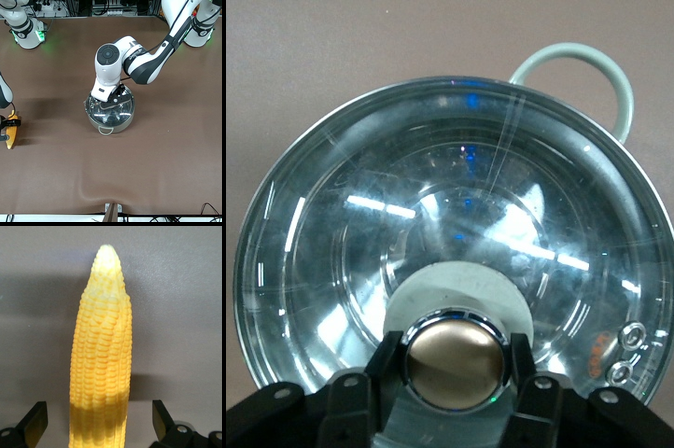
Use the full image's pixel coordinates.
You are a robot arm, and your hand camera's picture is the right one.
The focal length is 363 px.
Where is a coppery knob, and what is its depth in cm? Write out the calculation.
Location: (455, 363)
Edge pixels: (404, 365), (506, 365)
Size in the image = 506 - 404 = 102 px
True size ~ 4.0 cm
Depth = focal length * true size / size in the image = 363 * 4.0 / 102 = 14.2 cm
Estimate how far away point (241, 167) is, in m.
0.314
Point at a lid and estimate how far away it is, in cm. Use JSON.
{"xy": [456, 233], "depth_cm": 20.1}
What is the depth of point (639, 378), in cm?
19.9
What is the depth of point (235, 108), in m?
0.306
